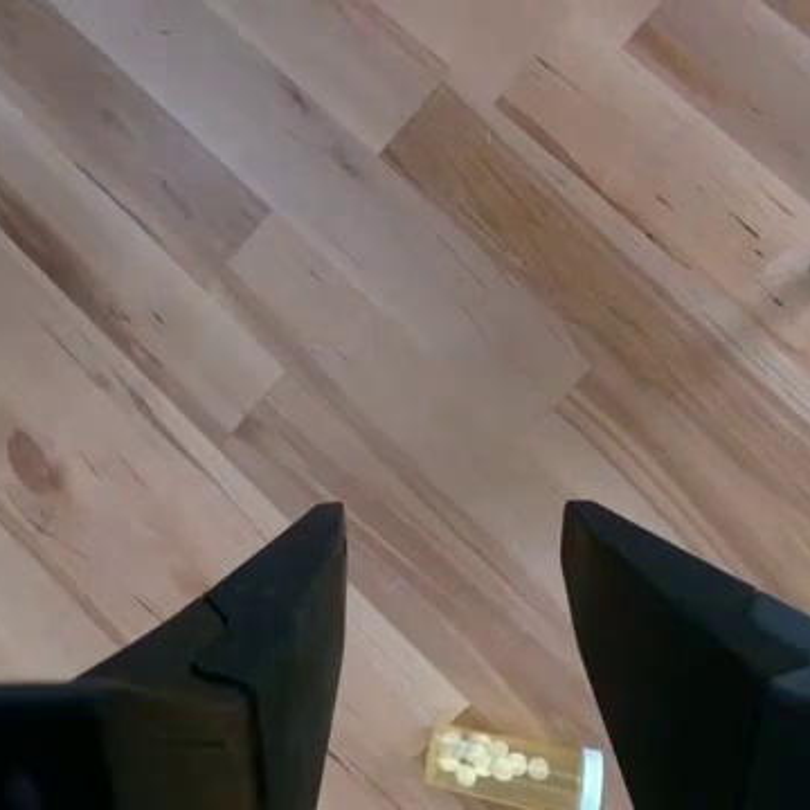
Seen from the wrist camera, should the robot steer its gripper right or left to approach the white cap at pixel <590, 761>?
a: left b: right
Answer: b
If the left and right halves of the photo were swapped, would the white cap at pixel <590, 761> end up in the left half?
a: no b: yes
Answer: b
